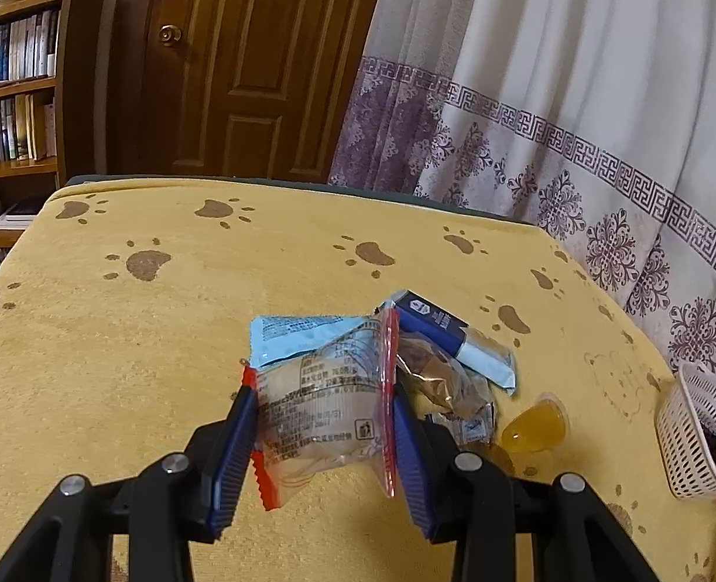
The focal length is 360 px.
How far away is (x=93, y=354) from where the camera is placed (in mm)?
189

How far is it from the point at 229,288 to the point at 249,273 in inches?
1.07

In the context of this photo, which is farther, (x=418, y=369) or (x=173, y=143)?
(x=173, y=143)

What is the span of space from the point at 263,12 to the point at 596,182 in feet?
3.360

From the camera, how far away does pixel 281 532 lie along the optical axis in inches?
5.89

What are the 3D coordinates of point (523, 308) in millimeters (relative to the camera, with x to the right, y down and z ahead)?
(190, 19, 383)

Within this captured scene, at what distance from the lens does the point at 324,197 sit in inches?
17.91

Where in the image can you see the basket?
(688, 437)

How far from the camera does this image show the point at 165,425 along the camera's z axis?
17.4 centimetres

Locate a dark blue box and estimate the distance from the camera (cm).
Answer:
(434, 319), 27.8 cm

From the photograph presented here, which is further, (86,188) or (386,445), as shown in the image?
(86,188)

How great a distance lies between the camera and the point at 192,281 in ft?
0.890

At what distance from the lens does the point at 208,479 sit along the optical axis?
6.6cm

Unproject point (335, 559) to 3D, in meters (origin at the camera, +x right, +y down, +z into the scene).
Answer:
(-0.008, 0.136, 0.145)

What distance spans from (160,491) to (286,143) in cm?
124.0

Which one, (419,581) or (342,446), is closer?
(342,446)

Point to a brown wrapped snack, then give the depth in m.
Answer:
(442, 384), 0.198 m

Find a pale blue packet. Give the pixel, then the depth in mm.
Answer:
(296, 334), 228 mm

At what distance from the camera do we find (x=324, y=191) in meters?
0.475

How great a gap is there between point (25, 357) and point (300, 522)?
0.211 m

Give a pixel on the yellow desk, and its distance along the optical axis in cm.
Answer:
[91, 384], 17.3 cm

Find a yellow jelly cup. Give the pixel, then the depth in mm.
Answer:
(536, 428), 221 mm

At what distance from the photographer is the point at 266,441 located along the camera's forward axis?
0.103m
